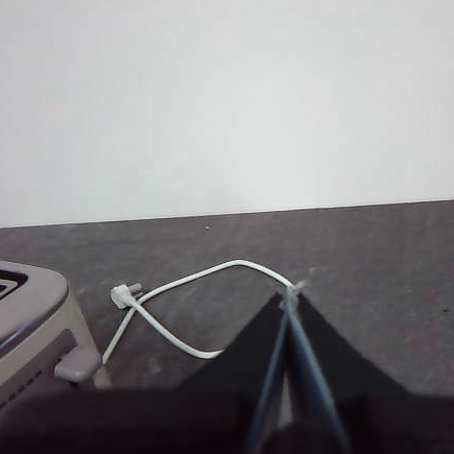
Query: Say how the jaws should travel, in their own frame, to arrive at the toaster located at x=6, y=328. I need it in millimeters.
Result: Left: 205 mm, then down: 127 mm, then forward: 167 mm
